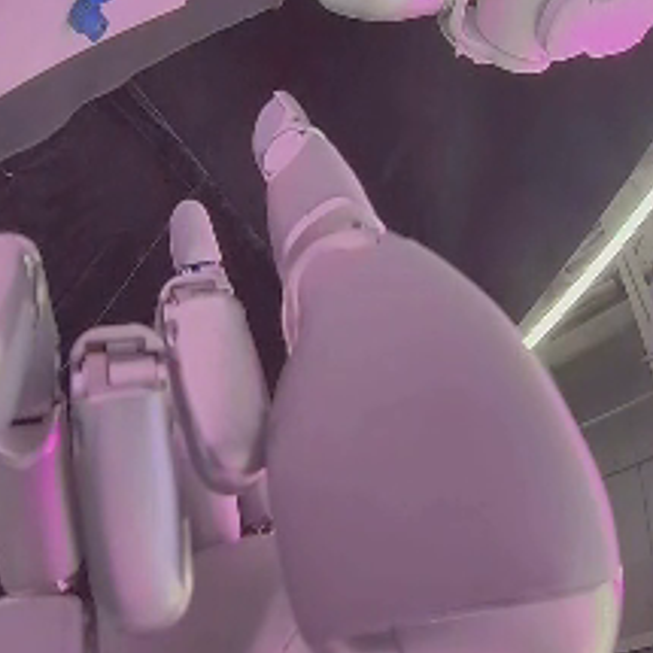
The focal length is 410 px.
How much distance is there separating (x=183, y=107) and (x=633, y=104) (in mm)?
1188

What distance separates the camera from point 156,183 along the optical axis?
0.854 m

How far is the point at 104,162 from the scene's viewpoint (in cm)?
77.3

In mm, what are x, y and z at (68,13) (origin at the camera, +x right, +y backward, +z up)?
(-165, -199, 158)

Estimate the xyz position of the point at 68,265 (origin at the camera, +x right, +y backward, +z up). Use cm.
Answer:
(-49.4, -68.7, 8.7)

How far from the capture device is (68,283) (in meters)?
0.682

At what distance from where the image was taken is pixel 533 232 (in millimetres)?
1101

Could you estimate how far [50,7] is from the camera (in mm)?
179

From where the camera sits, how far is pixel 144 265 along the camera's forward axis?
79.7 centimetres

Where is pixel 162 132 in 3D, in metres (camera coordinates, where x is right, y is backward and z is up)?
(-0.393, -0.888, 0.371)

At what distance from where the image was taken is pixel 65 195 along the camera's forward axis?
70.2cm

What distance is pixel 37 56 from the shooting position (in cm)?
20.1

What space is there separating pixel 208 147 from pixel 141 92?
0.669ft

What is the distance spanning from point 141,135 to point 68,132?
0.575 feet

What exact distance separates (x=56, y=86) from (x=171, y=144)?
2.318 ft

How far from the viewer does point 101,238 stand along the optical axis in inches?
29.22
